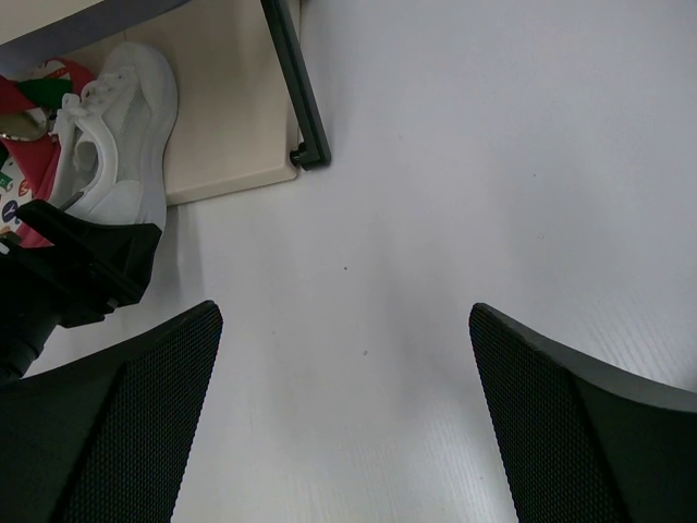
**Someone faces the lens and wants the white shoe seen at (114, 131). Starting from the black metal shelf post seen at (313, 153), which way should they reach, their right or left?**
right

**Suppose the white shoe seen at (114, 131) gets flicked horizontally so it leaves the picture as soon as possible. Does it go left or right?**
left

